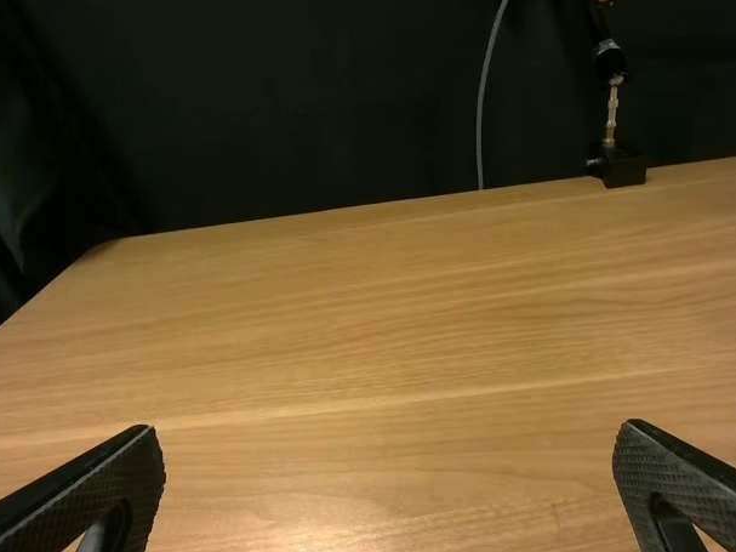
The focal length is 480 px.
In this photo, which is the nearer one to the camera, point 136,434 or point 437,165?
point 136,434

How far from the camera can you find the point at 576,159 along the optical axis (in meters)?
0.66

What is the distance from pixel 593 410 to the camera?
0.28 meters

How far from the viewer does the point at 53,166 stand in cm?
58.4

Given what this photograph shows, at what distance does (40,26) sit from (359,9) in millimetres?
391

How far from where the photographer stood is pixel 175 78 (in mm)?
619

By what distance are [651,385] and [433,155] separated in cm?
45.7

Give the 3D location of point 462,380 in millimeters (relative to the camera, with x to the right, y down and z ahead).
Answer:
(64, 70, 317)

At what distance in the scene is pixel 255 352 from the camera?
380 mm

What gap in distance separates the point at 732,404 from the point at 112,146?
73.4 cm

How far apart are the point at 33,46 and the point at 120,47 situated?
0.10 meters

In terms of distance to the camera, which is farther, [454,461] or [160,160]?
[160,160]

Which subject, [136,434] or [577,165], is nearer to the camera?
[136,434]

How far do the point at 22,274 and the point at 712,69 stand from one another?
93.7cm

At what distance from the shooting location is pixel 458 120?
64.6 cm

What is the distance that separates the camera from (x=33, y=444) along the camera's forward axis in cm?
32.6

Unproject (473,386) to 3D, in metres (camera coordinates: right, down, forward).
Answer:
(0.070, 0.073, 0.310)

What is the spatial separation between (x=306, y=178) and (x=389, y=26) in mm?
228

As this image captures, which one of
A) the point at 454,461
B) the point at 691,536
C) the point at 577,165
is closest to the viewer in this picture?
the point at 691,536

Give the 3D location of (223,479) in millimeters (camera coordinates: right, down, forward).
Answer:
(-84, 119, 276)

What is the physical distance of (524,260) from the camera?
0.44 meters

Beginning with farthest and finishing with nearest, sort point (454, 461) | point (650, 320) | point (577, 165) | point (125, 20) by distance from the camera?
1. point (577, 165)
2. point (125, 20)
3. point (650, 320)
4. point (454, 461)

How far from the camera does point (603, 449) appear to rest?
0.831ft
